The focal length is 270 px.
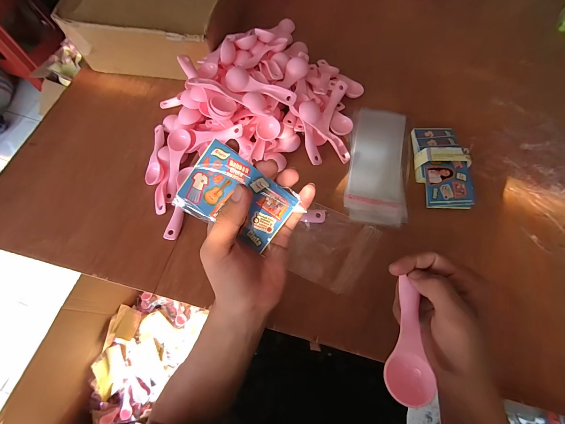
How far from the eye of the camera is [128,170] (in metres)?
0.418

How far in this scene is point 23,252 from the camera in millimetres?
390

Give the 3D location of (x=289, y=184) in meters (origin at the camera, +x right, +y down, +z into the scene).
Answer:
(0.006, -0.022, 0.218)

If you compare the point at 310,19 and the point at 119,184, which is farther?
the point at 310,19

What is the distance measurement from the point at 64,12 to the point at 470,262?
739mm

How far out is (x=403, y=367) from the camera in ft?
0.693

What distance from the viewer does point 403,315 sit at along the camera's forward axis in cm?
23.3

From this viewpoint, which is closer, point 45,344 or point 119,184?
point 119,184

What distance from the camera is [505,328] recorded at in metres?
0.341

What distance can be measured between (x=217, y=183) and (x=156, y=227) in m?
0.211

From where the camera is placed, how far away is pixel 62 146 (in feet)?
1.423

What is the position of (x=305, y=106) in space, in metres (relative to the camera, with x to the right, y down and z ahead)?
(0.035, -0.162, 0.411)

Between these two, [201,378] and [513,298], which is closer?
[201,378]

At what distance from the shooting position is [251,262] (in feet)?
0.731

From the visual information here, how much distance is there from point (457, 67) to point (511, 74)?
0.089m

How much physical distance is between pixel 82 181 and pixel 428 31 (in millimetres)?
704

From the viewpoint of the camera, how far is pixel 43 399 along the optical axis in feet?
2.561

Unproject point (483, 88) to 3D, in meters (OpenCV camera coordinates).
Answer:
(0.354, -0.217, 0.473)

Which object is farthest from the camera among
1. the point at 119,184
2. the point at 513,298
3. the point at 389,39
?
the point at 389,39

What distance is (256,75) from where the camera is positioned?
0.409m

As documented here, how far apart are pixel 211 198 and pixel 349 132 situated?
0.993ft

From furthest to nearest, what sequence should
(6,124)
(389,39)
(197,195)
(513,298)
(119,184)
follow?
1. (6,124)
2. (389,39)
3. (119,184)
4. (513,298)
5. (197,195)

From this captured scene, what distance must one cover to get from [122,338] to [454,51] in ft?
4.196
